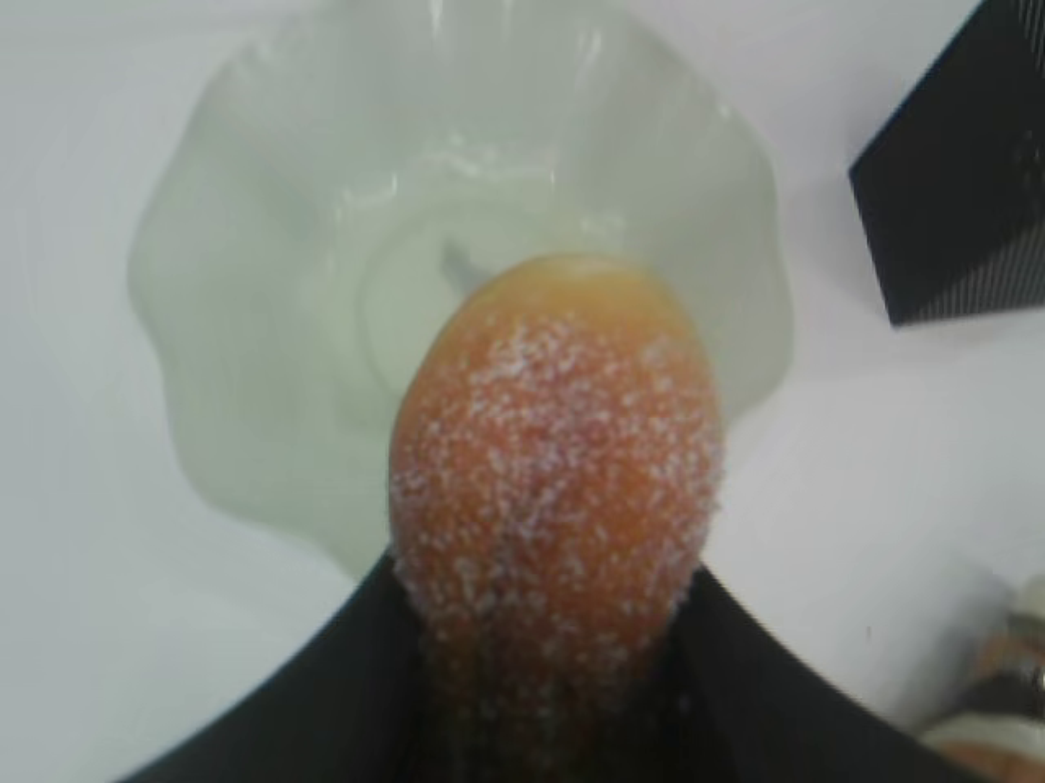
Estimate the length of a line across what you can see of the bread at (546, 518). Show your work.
Real size ≈ 3.8 cm
Edges: (390, 508), (707, 529)
Size in pixels = √((707 − 390)² + (529 − 508)²) = 318 px
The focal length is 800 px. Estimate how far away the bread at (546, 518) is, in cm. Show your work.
Distance = focal length × real size ÷ size in pixels = 800 × 3.8 ÷ 318 = 9.6 cm
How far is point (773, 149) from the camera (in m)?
0.348
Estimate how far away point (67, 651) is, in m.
0.275
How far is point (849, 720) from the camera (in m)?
0.070
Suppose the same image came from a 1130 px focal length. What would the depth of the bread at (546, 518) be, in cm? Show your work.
Distance = focal length × real size ÷ size in pixels = 1130 × 3.8 ÷ 318 = 13.5 cm
